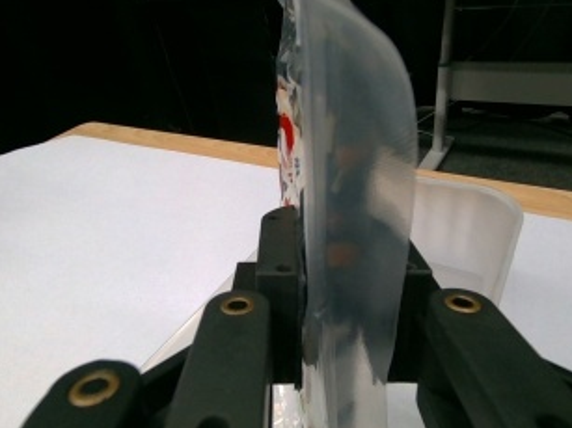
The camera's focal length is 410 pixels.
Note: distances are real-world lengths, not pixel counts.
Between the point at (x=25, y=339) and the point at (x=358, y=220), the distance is 32.3 cm.
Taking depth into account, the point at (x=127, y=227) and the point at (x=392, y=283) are 37.4 cm apart.
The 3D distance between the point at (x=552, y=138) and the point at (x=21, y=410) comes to 196.3 cm.
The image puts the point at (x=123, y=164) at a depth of 52.2 cm.
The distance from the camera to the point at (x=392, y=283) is 7.2 cm.
